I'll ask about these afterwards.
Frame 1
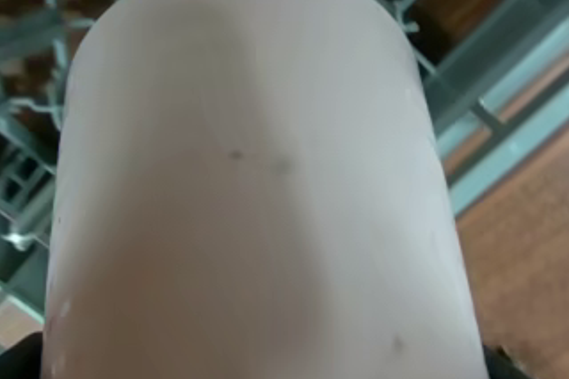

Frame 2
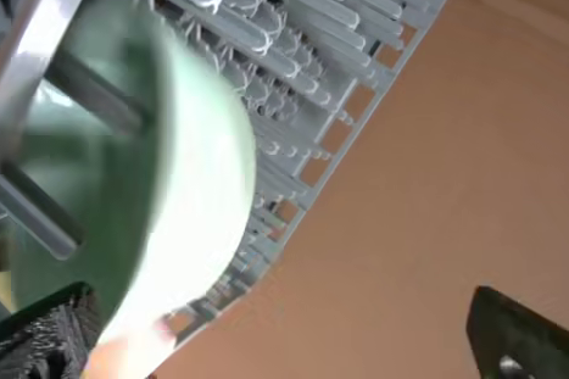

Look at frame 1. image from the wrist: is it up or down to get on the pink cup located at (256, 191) Up
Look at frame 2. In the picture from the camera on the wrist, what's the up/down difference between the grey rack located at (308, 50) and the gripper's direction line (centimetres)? 0.7 cm up
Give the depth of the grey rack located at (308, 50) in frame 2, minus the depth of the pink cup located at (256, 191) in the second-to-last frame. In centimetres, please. 31.5 cm
